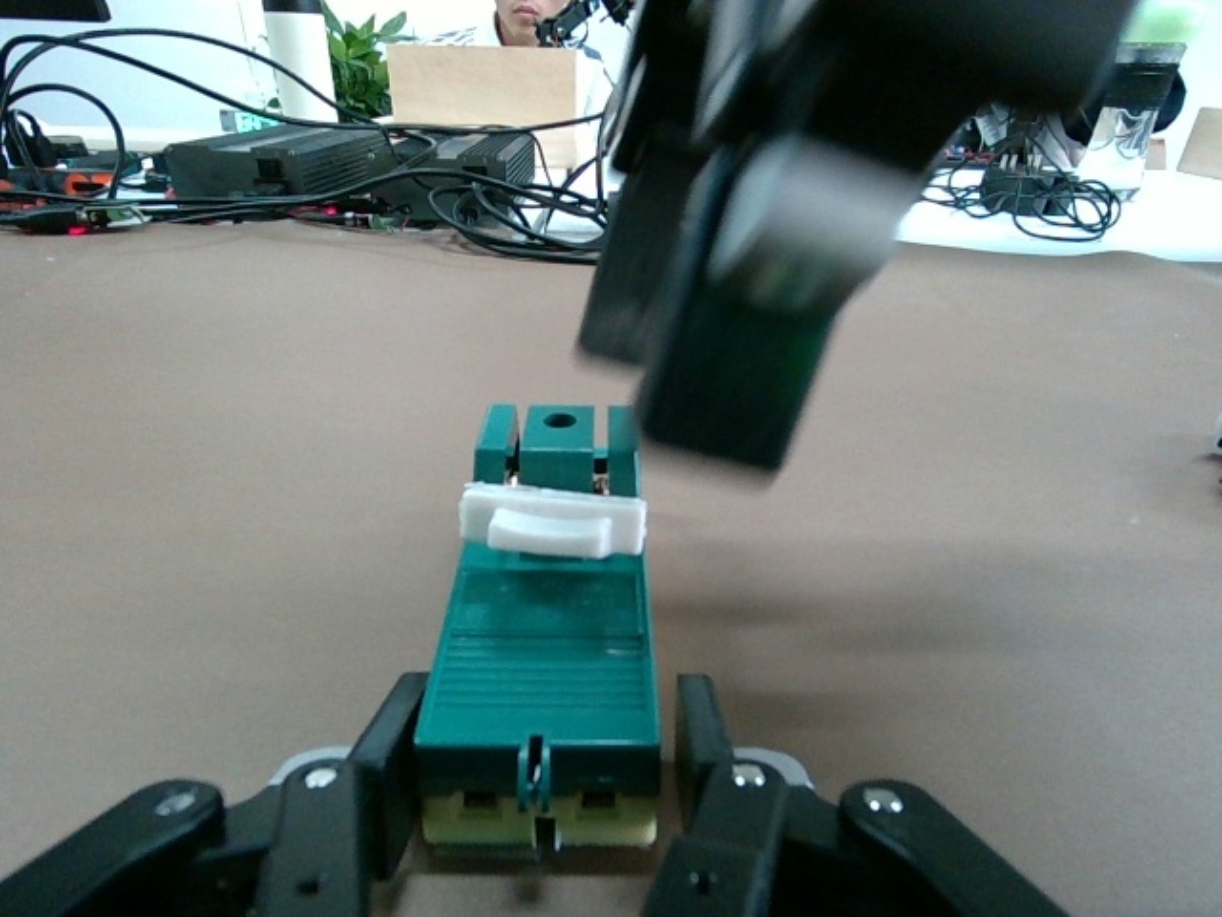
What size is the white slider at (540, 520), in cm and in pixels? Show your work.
Physical size ≈ 3.8 cm
Edges: (461, 512), (643, 532)
Size in the image = sqrt((643 - 461)^2 + (532 - 512)^2) = 183 px
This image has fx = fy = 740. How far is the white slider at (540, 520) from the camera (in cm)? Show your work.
Distance from the camera = focal length * physical size / size in the image = 740 * 3.8 / 183 = 15.4 cm
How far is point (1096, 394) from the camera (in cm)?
34.4
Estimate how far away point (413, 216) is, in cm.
61.3
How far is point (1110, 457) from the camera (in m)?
0.29
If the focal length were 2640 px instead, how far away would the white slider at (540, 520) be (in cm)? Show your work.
Distance from the camera = focal length * physical size / size in the image = 2640 * 3.8 / 183 = 54.8 cm
